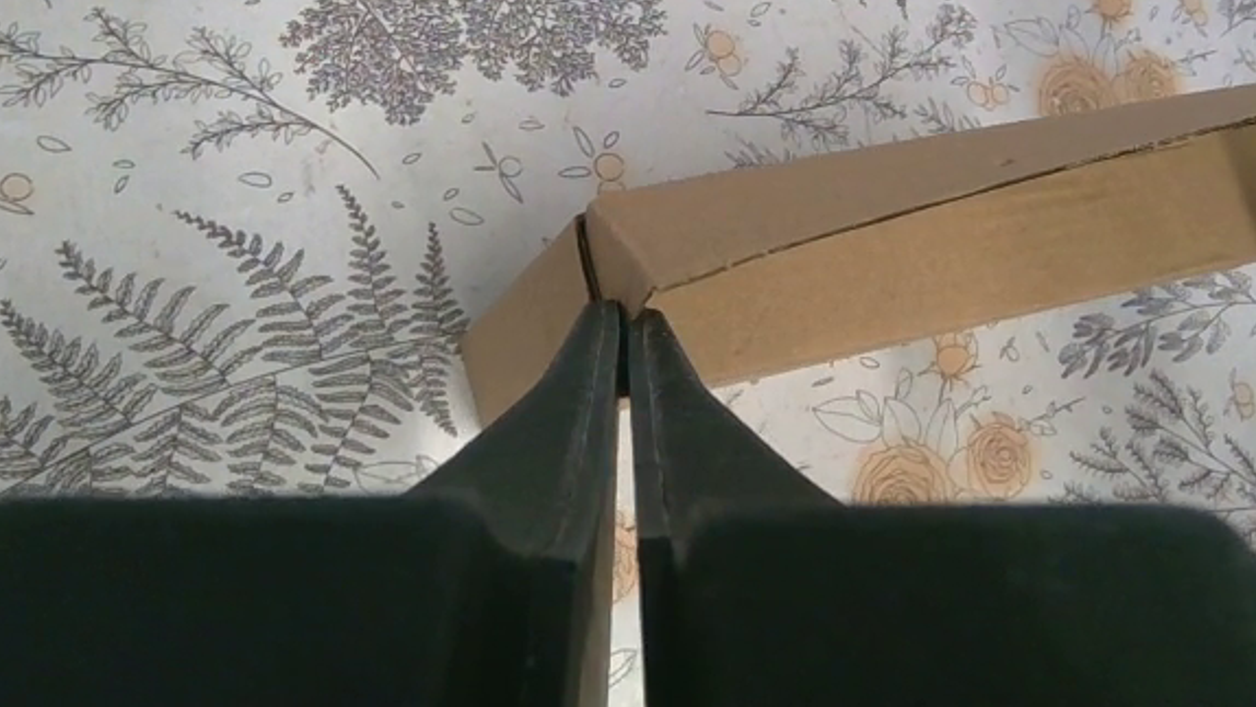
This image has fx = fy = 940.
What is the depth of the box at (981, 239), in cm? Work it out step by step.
Physical size ~ 3.5 cm
Edge pixels: (961, 133), (996, 318)
Size in pixels = sqrt((996 - 961)**2 + (318 - 133)**2) = 188 px
Depth = focal length * physical size / size in pixels = 940 * 3.5 / 188 = 17.5 cm
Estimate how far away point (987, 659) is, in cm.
3.0
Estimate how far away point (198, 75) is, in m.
0.265
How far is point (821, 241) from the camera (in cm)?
16.2
